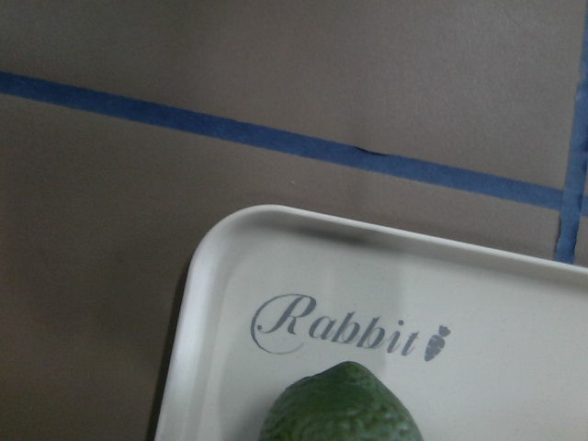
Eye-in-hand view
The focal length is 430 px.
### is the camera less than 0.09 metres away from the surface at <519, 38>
Nope

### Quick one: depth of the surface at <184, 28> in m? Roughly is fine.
0.20

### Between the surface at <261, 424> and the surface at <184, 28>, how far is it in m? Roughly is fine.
0.18

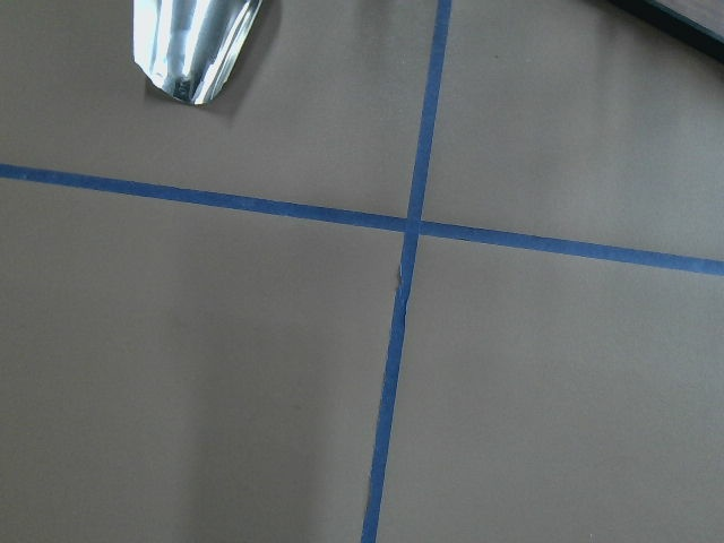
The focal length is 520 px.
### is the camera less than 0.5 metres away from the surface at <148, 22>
Yep

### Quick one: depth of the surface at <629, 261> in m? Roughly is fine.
0.37

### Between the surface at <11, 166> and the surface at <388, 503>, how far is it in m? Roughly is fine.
0.37

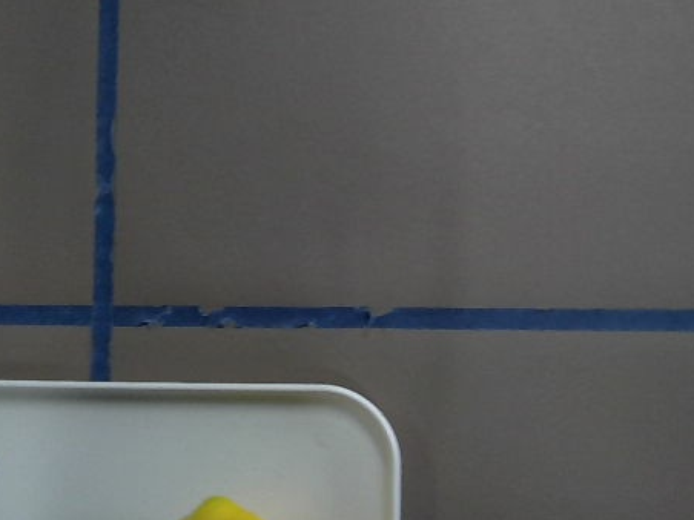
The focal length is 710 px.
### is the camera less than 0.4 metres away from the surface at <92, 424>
Yep

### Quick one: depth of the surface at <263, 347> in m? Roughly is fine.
0.33

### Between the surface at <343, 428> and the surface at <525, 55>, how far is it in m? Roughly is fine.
0.19

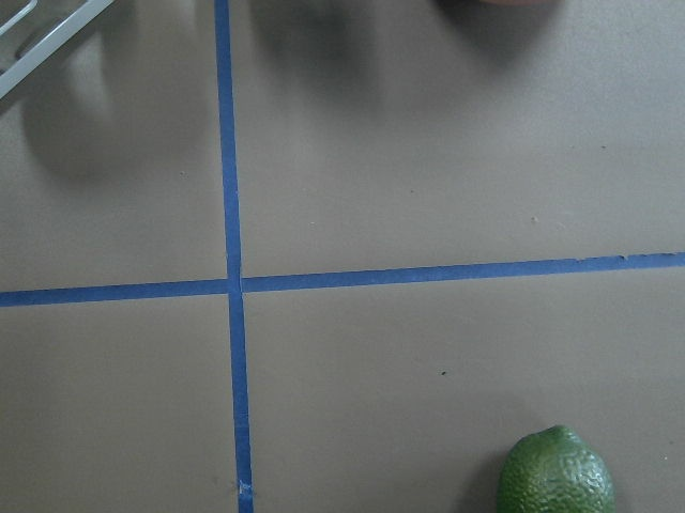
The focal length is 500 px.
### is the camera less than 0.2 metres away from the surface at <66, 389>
Nope

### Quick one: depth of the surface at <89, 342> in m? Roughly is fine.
0.33

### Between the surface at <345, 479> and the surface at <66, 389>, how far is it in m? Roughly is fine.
0.19

